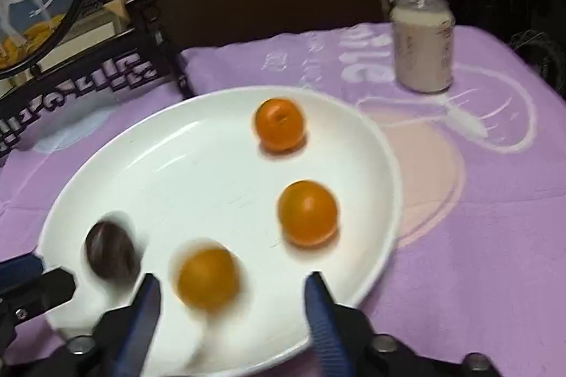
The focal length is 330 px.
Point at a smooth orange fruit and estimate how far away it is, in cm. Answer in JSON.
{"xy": [307, 205], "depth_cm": 17.8}
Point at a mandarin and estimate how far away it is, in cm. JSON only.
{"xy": [280, 124], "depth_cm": 24.1}
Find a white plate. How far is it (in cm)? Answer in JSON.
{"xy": [186, 176], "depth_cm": 27.5}
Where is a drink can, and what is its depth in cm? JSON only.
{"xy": [424, 21], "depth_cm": 23.5}
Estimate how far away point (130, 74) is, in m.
0.428
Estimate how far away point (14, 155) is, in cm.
43.5
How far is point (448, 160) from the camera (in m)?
0.212
